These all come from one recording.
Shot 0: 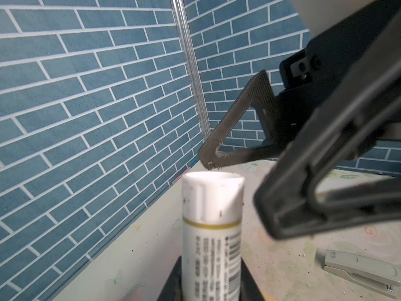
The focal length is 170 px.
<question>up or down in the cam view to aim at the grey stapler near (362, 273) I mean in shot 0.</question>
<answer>Down.</answer>
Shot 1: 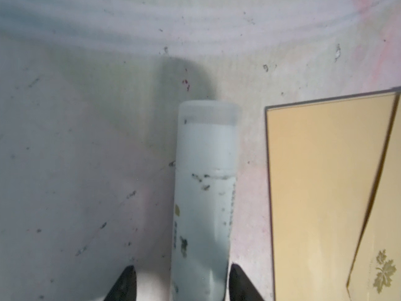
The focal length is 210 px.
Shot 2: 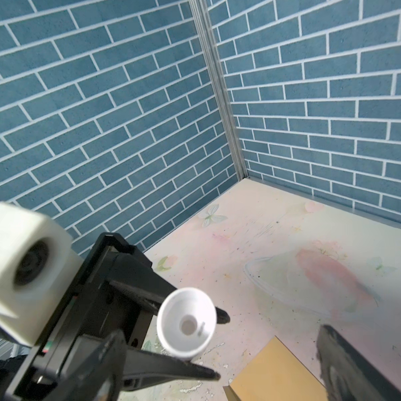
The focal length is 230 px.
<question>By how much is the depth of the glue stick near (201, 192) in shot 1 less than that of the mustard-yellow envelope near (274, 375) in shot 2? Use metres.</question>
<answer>0.291 m.</answer>
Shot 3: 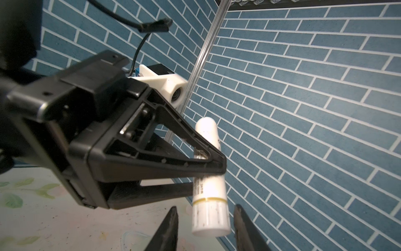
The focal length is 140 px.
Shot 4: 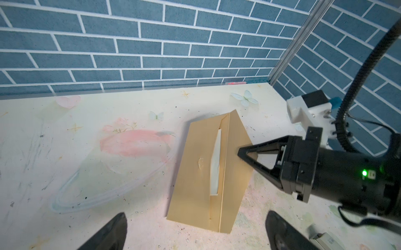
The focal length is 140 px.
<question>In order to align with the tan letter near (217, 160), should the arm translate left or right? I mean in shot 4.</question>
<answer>Right.</answer>
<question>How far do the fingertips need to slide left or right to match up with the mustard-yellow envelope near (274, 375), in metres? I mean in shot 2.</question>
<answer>Right 0.093 m.</answer>
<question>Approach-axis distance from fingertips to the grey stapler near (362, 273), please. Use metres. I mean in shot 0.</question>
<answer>About 0.117 m.</answer>
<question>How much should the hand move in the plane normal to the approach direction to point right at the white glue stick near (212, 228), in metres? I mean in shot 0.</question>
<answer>Right 0.002 m; up 0.043 m.</answer>
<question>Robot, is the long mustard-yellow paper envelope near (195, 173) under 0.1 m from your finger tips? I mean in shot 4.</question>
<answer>No.</answer>
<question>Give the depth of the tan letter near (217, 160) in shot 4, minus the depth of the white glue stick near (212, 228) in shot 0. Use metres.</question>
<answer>0.228 m.</answer>
